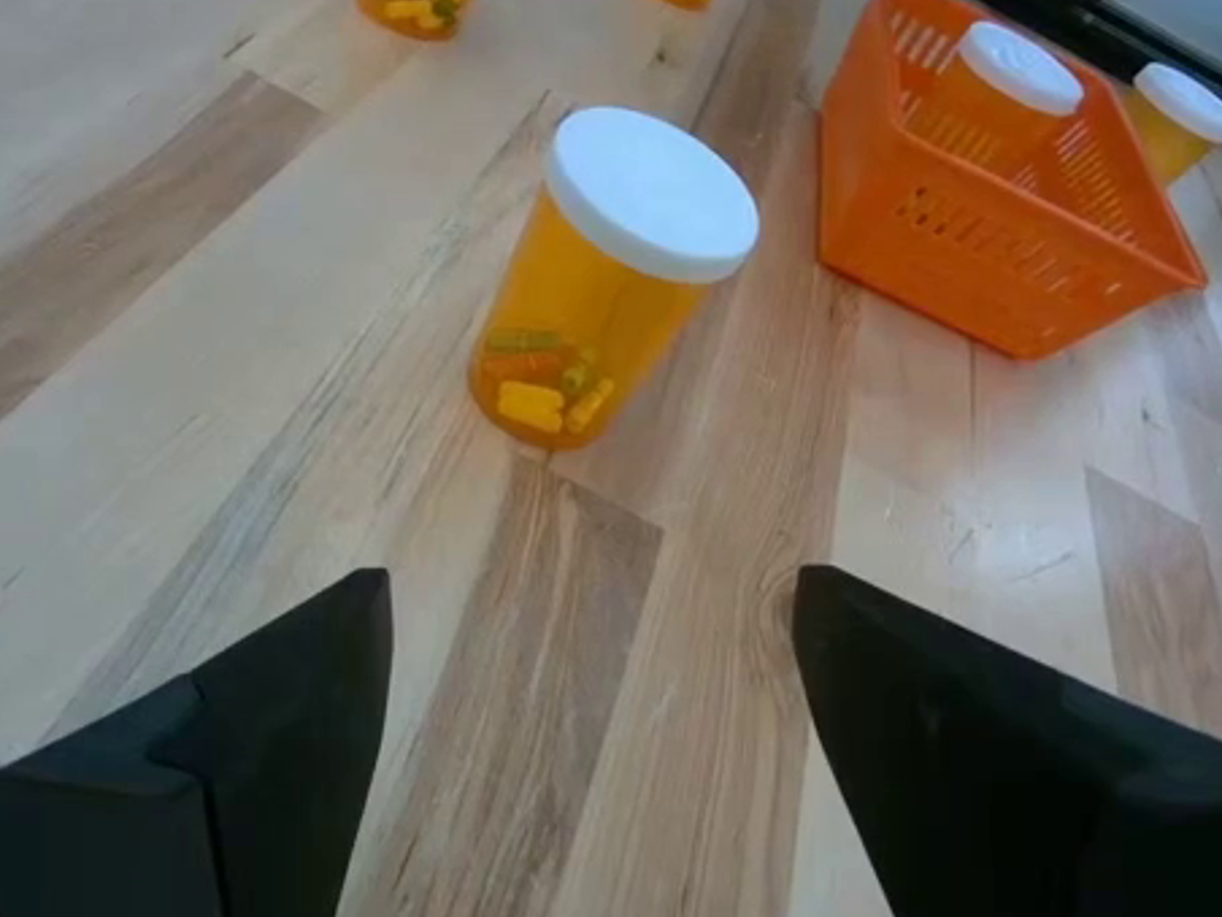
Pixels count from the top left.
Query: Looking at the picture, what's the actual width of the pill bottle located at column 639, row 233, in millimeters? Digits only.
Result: 39
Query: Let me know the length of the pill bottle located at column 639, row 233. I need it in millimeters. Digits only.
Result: 76
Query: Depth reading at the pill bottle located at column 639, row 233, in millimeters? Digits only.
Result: 160
